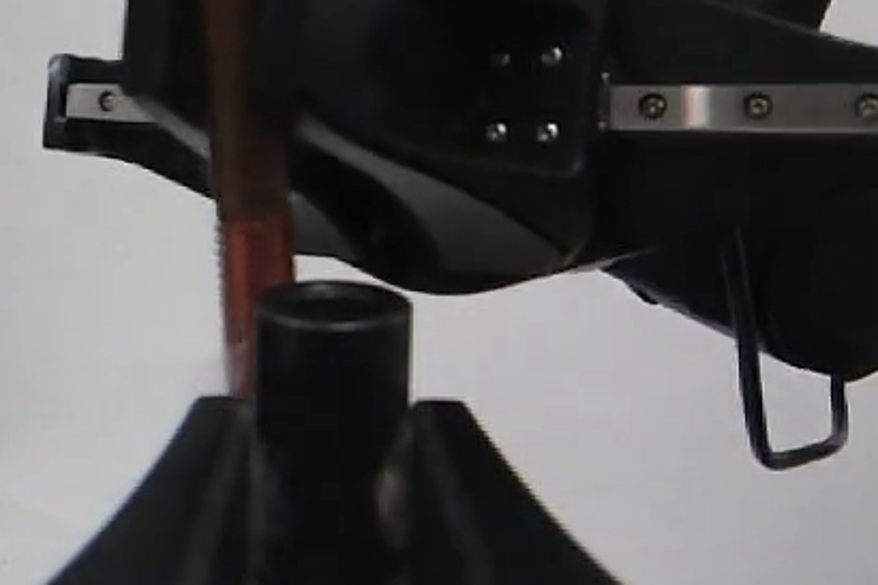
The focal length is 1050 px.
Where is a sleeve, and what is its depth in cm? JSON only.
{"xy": [330, 442], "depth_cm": 10.4}
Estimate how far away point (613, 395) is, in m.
0.672
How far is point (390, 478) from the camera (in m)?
0.106
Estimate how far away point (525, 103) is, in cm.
16.4
